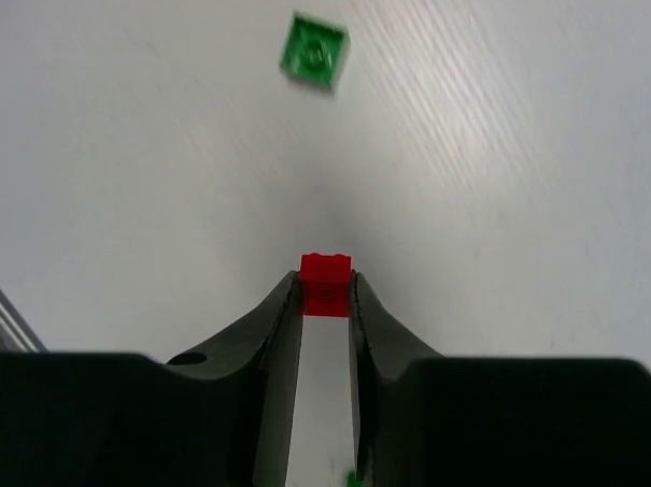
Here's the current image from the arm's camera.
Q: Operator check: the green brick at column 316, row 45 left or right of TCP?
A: left
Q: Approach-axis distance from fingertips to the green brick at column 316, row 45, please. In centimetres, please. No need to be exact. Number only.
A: 15
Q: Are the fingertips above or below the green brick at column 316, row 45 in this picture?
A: below
